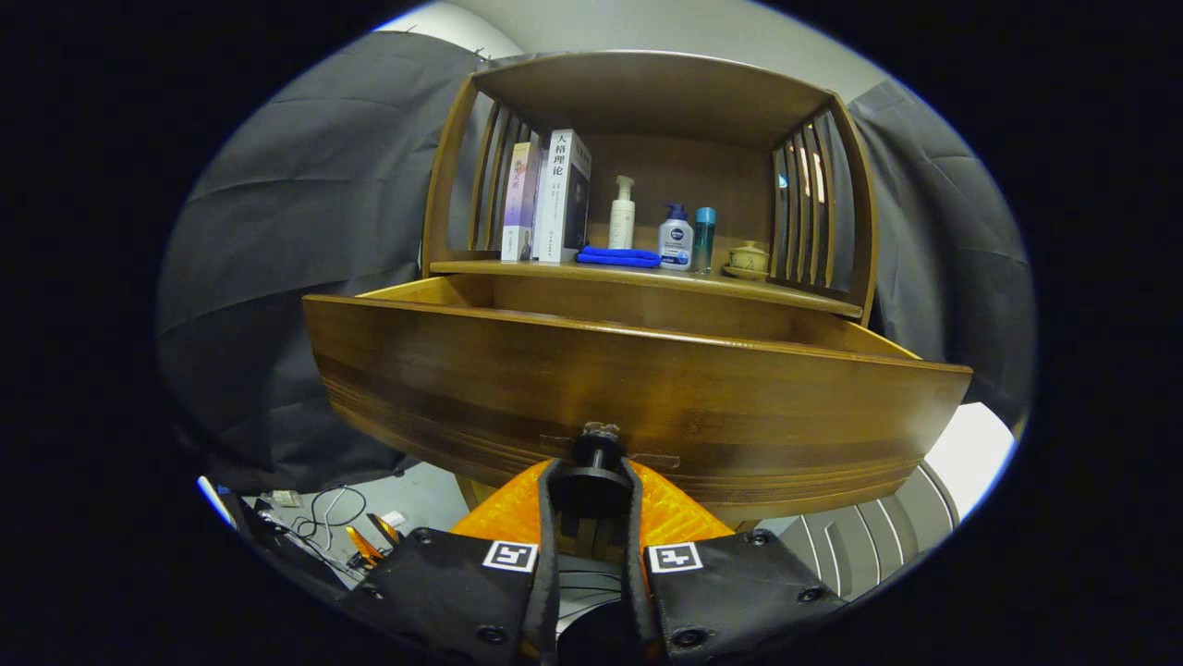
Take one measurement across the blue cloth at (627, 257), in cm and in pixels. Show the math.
True span: about 14.0 cm
Edge pixels: (578, 254), (662, 260)
Span in pixels = sqrt((662 - 578)^2 + (260 - 254)^2) = 84 px
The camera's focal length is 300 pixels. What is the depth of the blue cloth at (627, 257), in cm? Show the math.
Distance = focal length * true span / span in pixels = 300 * 14.0 / 84 = 50.0 cm
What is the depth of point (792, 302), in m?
0.279
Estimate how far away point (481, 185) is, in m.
0.401
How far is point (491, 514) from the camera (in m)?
0.087
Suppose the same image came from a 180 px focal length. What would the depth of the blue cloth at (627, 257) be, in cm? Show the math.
Distance = focal length * true span / span in pixels = 180 * 14.0 / 84 = 30.0 cm
